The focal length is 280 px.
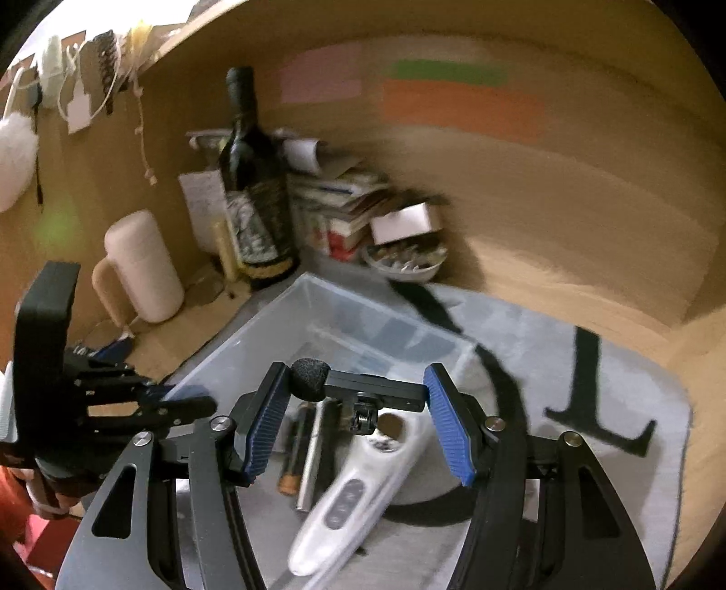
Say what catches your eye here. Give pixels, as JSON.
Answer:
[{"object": "clear plastic bin", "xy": [254, 345]}]

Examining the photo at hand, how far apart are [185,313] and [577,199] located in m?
0.547

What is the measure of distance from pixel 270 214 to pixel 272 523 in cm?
28.8

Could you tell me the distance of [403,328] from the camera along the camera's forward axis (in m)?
0.220

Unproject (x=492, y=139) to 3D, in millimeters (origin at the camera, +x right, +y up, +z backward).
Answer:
(162, 193, -265)

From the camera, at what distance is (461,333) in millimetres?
296

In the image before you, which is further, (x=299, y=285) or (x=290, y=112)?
(x=290, y=112)

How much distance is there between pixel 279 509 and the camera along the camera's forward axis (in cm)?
16.5

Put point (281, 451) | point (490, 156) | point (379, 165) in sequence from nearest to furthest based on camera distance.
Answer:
point (281, 451)
point (490, 156)
point (379, 165)

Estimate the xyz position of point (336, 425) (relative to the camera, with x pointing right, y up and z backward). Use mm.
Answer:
(-16, -99, -206)

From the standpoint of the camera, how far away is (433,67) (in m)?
0.241

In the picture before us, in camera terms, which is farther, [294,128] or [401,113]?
[294,128]

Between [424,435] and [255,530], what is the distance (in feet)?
0.500

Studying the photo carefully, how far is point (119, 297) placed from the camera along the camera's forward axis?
0.299 metres

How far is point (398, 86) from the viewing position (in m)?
0.280

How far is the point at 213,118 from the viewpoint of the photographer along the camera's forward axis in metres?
0.341

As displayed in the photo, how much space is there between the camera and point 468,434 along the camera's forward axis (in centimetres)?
7.1

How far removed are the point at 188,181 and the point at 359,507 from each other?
446mm
